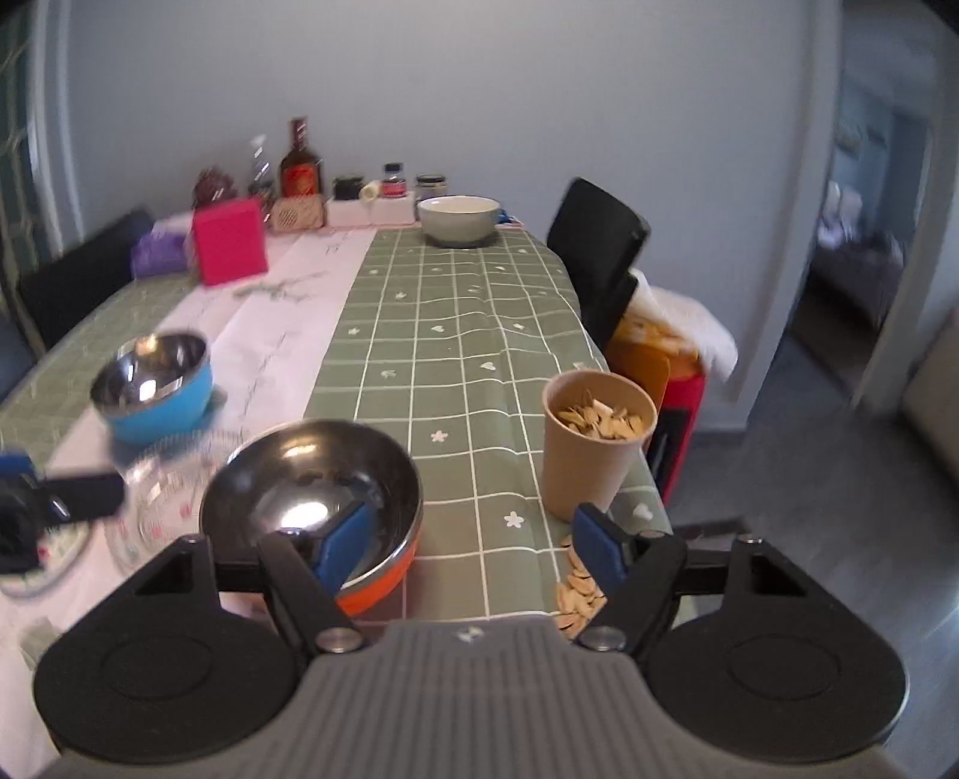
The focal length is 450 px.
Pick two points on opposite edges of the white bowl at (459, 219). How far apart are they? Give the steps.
True size ≈ 13.6 cm
Edges: (419, 220), (497, 220)
Size in pixels = 497 - 419 = 78 px
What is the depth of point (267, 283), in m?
0.645
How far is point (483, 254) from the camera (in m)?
0.739
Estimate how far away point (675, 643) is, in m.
0.052
